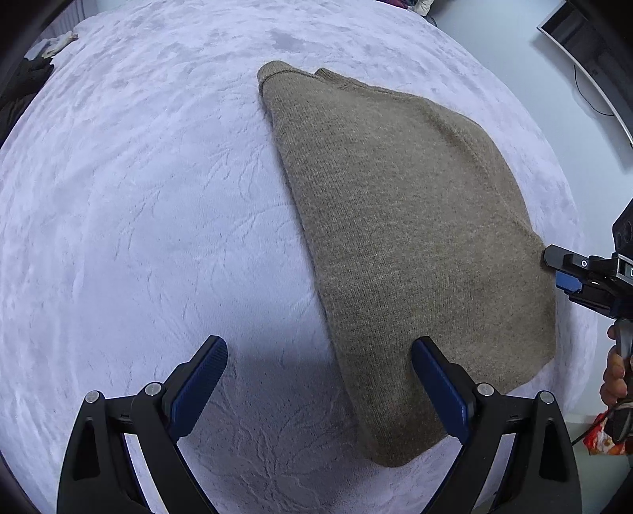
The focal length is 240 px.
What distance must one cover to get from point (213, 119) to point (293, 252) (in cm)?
13.8

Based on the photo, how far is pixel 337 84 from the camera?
167 mm

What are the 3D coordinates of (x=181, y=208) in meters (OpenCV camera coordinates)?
(-0.091, -0.041, 0.140)

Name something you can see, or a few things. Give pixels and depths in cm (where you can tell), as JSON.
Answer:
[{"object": "pale lilac bedspread", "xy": [138, 205], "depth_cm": 13.5}, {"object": "olive-brown knitted sweater", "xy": [399, 221], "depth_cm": 12.5}, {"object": "screen", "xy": [586, 39]}]

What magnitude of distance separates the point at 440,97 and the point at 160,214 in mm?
353

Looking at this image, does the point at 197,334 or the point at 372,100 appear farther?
the point at 372,100

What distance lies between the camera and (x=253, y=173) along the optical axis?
0.156 metres

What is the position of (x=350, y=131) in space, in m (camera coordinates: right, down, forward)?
(0.020, -0.088, 0.135)

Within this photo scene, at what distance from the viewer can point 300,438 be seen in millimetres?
114

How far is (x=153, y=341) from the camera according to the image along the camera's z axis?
0.374 ft

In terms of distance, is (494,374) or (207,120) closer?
(494,374)

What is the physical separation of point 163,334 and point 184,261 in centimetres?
4.5

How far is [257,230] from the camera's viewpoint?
0.145 m

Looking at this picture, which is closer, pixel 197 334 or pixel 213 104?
pixel 197 334

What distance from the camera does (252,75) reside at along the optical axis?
0.185 metres

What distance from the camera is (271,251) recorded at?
142 mm

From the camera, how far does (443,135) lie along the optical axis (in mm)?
164

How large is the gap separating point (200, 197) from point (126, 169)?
8.3 cm
